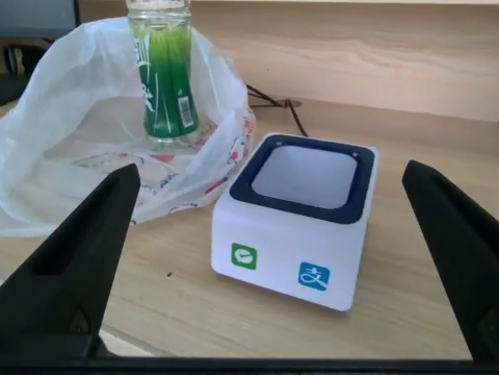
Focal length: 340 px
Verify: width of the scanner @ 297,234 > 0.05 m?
yes
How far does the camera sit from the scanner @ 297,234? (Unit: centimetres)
20.9
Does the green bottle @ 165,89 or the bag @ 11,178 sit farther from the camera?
green bottle
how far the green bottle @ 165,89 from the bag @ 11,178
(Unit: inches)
7.3
